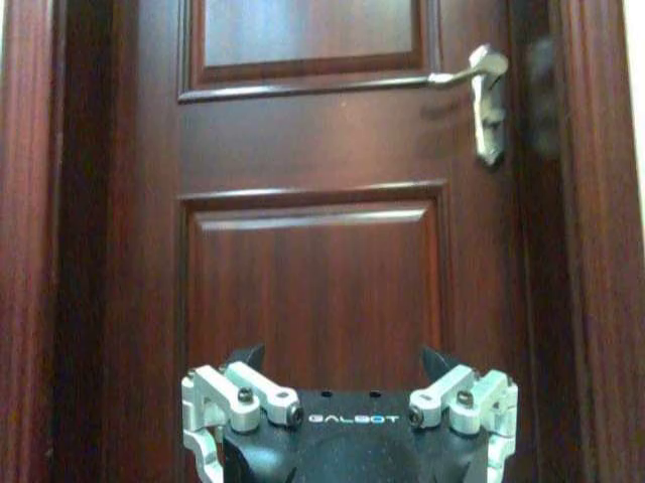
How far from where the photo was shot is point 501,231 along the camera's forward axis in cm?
52.3

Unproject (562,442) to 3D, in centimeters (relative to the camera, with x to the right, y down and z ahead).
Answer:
(30.9, 19.7, 43.2)

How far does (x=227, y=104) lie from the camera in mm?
564

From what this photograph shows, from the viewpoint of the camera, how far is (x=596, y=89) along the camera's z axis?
41.6cm

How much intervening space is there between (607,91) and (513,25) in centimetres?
17.9

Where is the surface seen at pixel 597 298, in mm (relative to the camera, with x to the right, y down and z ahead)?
(328, 50, 400)

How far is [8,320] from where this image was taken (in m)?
0.435

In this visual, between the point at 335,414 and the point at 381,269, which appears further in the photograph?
the point at 381,269

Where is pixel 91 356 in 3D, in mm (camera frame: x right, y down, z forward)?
(-370, 131, 506)

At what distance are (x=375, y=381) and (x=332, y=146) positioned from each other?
297 mm

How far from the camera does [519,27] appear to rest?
20.49 inches

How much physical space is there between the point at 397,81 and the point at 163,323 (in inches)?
19.48

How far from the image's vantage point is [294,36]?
1.862 feet

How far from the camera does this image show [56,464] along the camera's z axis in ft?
1.475

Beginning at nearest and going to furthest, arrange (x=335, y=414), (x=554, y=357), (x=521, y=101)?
(x=335, y=414)
(x=554, y=357)
(x=521, y=101)

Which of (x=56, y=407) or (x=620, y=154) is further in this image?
(x=56, y=407)

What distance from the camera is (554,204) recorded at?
446 mm

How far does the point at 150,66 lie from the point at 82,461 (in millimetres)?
490

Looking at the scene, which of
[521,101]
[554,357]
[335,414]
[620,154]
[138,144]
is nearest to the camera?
[335,414]

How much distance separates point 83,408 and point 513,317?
0.668 m

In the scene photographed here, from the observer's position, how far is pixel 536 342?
19.15 inches

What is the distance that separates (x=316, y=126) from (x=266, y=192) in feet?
0.392
